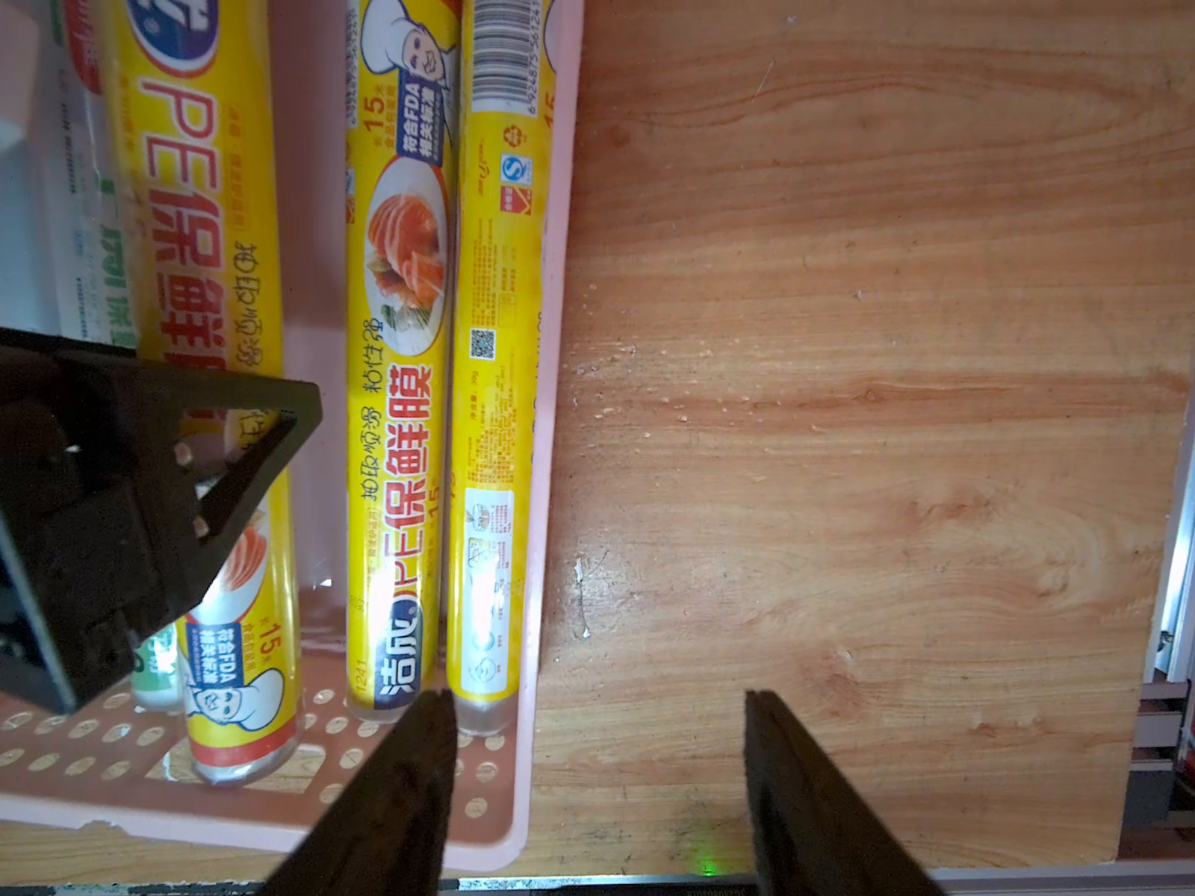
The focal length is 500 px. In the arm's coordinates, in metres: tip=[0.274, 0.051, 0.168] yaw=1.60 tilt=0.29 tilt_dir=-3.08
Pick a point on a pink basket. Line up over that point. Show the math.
Pink basket: at (74, 770)
Going straight down, the gripper lands at: (618, 491)
Gap right in the image ≈ -0.223 m
Gap up in the image ≈ -0.095 m
Image right, in the arm's axes = (cos(yaw), sin(yaw)) = (cos(1.60), sin(1.60)) = (-0.029, 1.000)
Image up, in the arm's axes = (-sin(yaw), cos(yaw)) = (-1.000, -0.029)
Move = gap right × image right + gap up × image up = -0.223 × (-0.029, 1.000) + (-0.095) × (-1.000, -0.029) = (0.101, -0.220) m
Goal = tip + move = (0.274, 0.051) + (0.101, -0.220) = (0.375, -0.169) m
Distance to move = √(0.101² + (-0.220)²) = 0.242 m
Lined up to begin with (within 0.02 m)? 0.242 ≥ 0.02, so no
